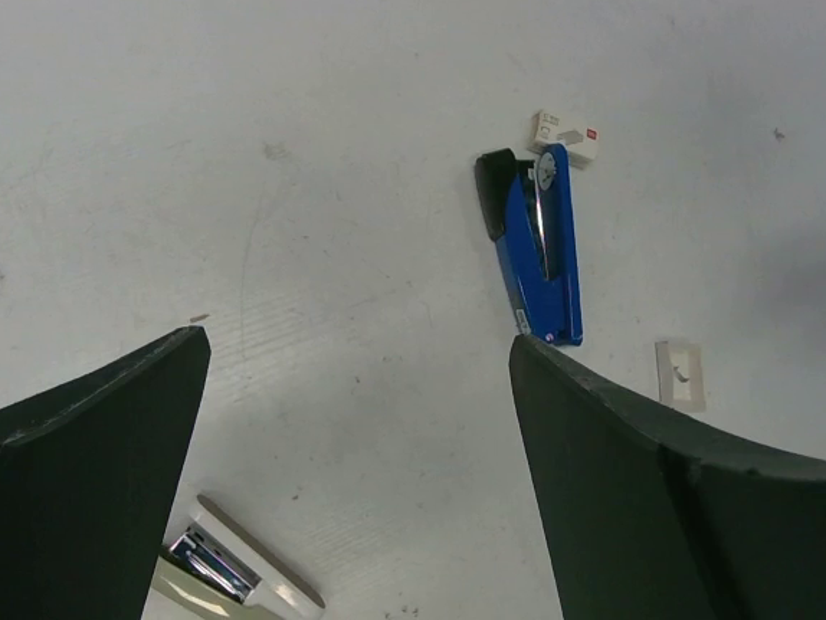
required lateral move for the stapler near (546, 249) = Right
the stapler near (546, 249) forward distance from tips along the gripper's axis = 19.6 cm
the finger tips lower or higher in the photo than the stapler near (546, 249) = Lower
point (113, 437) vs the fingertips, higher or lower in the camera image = Lower
